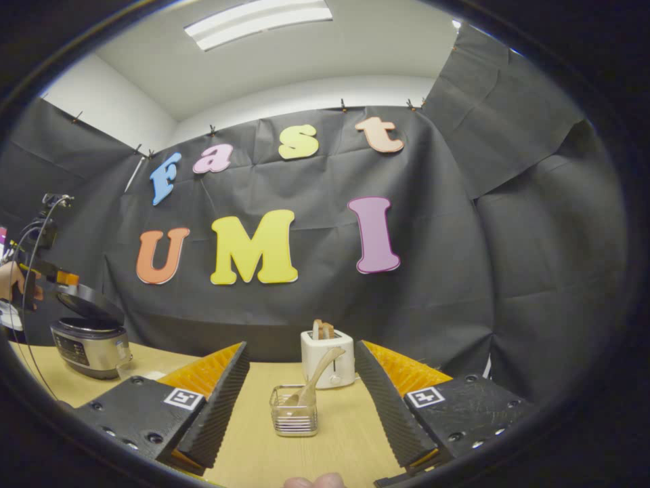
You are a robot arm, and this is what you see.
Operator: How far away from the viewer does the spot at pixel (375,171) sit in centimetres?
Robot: 87.2
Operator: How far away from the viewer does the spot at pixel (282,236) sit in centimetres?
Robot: 82.2
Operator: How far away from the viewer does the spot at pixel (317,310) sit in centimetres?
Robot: 72.5
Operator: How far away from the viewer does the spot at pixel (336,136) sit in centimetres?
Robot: 97.5
